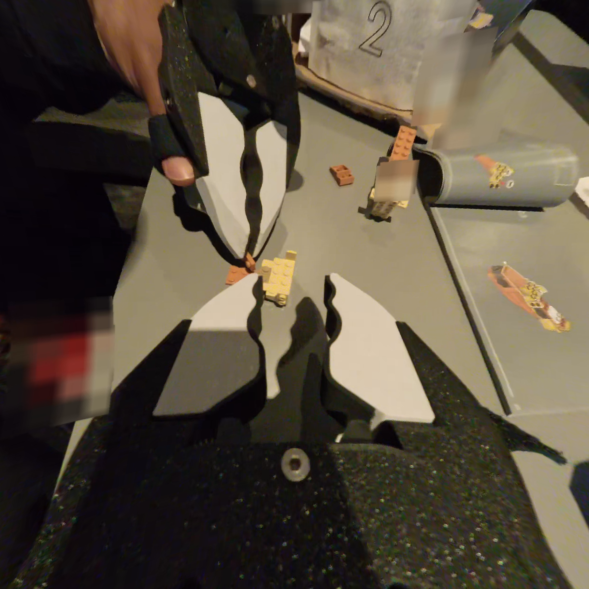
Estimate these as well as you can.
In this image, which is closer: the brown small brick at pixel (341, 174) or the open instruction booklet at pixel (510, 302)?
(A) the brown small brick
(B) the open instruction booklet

B

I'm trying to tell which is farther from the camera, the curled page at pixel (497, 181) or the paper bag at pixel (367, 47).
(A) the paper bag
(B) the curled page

A

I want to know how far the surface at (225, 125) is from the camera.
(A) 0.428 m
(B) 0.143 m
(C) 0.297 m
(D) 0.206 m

B

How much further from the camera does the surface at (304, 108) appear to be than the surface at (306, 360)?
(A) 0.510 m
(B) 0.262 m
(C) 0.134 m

C

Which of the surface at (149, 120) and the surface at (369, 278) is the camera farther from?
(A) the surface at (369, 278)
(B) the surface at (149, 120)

A

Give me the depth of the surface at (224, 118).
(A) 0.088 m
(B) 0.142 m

B

